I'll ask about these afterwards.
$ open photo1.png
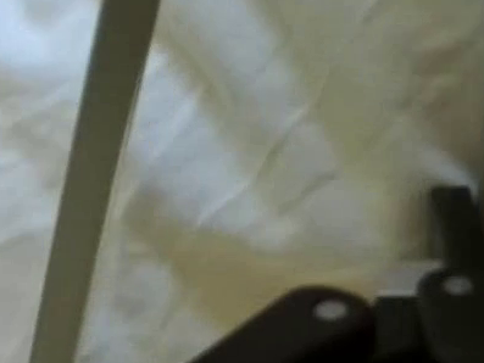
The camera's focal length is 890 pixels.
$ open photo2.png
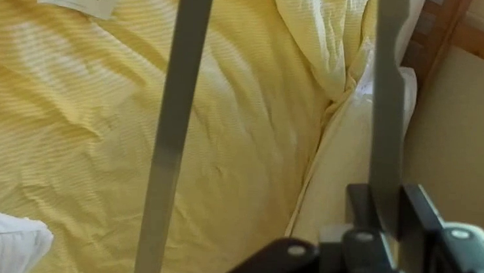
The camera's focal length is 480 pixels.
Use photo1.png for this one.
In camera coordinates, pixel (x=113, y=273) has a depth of 19.0 cm.
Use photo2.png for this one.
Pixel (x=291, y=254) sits 11.6 cm from the camera.
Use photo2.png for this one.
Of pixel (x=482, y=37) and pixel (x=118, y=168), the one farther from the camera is pixel (x=482, y=37).
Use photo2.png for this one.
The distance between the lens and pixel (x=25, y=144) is 68.7 cm.
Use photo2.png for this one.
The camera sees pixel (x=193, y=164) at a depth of 100.0 cm.
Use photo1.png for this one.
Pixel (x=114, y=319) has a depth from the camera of 19.1 cm.
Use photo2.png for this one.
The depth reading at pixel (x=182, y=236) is 111.3 cm.
